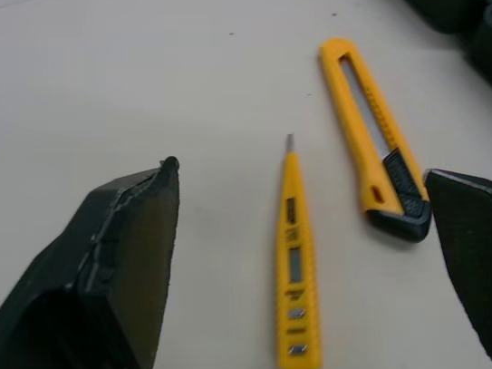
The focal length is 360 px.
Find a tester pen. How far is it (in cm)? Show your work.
Position in the image: (294, 271)
Opposite edges: (276, 254), (313, 254)
Apparent size = 313 - 276 = 37 px
Actual size: about 1.8 cm
Distance from the camera = focal length * actual size / apparent size = 360 * 1.8 / 37 = 17.5 cm
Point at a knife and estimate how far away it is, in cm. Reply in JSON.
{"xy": [367, 134], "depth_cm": 21.0}
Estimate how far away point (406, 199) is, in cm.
18.4
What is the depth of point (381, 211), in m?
0.182
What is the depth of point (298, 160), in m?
0.212
